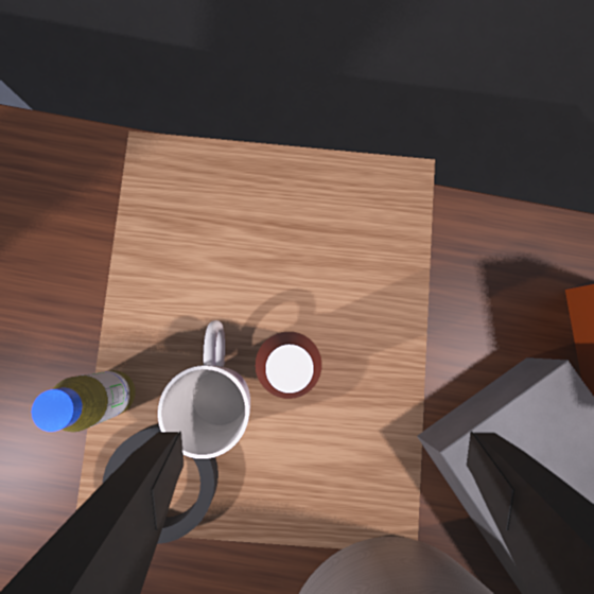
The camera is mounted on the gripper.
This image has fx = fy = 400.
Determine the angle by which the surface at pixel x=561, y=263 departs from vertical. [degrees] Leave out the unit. 90
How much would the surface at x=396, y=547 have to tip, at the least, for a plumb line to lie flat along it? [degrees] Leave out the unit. 7
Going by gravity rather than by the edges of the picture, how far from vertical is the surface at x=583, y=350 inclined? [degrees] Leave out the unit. 0
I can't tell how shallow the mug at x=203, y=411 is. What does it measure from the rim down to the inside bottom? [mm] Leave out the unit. 82
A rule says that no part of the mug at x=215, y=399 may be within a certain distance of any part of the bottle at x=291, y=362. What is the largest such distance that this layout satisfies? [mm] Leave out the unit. 16
